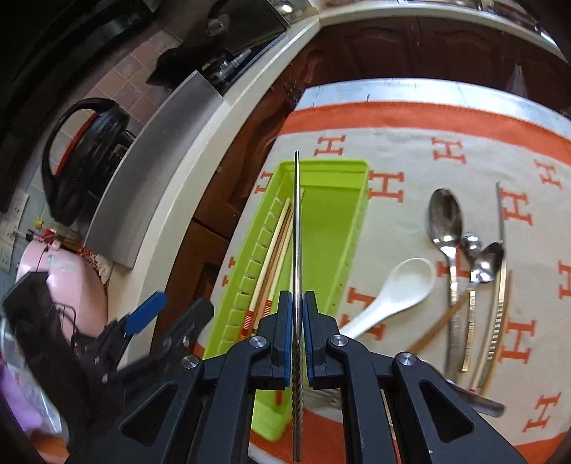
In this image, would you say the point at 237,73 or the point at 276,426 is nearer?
the point at 276,426

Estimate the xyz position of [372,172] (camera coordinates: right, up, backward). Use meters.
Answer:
(0.098, 0.091, -0.256)

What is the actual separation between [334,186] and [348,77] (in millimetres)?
772

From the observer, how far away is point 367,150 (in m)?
0.27

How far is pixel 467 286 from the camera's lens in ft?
0.53

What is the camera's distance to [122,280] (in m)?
0.27

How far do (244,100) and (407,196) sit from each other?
1.025 feet

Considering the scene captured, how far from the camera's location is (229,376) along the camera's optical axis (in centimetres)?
6.4

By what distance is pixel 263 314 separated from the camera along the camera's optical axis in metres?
0.24

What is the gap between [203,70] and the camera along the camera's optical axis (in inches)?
18.07

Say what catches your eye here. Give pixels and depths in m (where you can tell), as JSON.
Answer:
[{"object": "loose wooden chopstick", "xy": [438, 326], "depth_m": 0.158}, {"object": "orange-and-grey cloth", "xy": [410, 142], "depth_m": 0.245}, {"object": "metal spoon", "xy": [445, 228], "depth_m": 0.179}, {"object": "green tray", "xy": [338, 221], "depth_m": 0.250}, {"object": "white spoon", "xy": [395, 292], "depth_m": 0.190}, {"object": "smaller spoon", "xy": [486, 262]}]

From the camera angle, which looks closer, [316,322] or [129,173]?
[316,322]

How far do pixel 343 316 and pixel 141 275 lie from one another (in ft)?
0.85

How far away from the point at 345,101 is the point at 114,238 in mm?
448

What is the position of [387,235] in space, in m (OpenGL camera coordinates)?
(0.099, 0.010, -0.220)

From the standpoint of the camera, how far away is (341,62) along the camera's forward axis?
633 mm

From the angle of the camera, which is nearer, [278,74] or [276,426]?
[276,426]

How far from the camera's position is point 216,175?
1.098 ft
